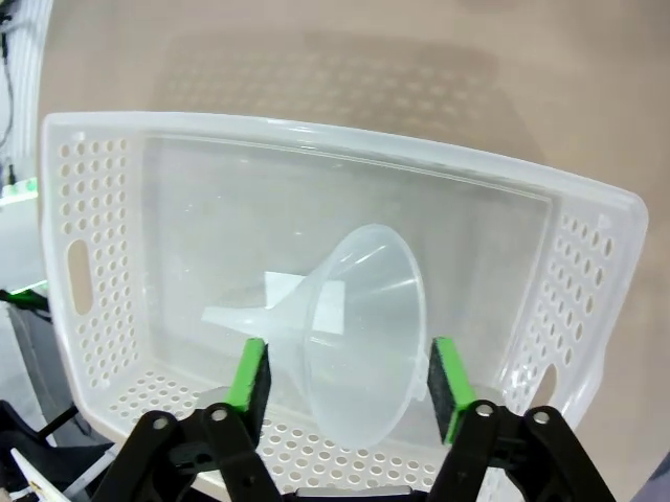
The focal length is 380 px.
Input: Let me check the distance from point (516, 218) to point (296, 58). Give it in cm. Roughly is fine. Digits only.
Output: 15
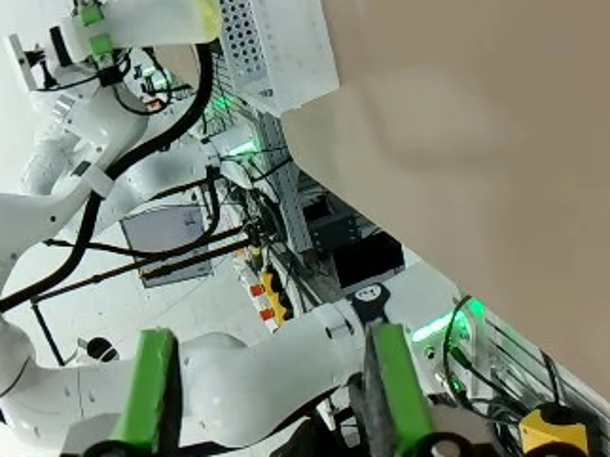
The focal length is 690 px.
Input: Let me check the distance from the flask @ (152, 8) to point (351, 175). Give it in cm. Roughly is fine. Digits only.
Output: 29
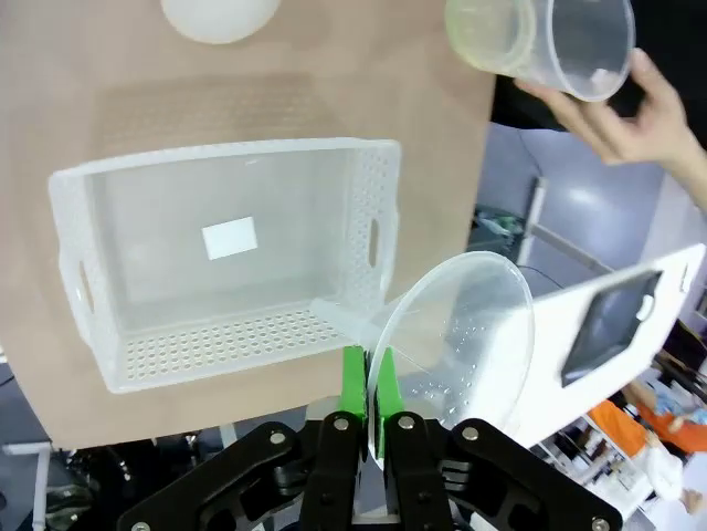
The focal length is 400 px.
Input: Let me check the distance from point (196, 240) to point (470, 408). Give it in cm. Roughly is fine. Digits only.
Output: 30
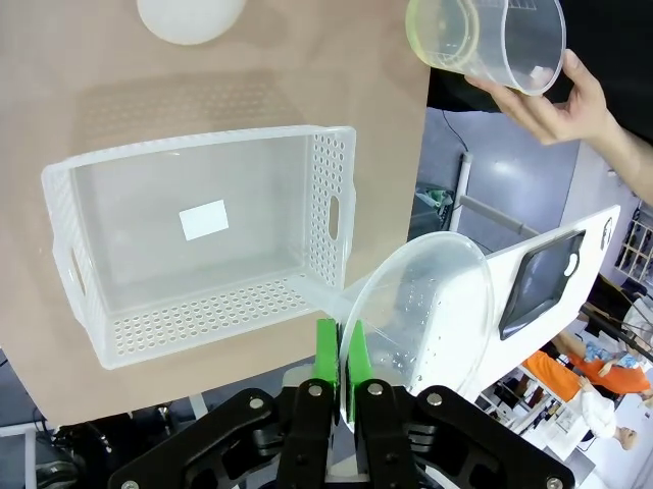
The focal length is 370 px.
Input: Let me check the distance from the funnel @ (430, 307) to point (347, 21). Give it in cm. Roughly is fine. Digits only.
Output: 34
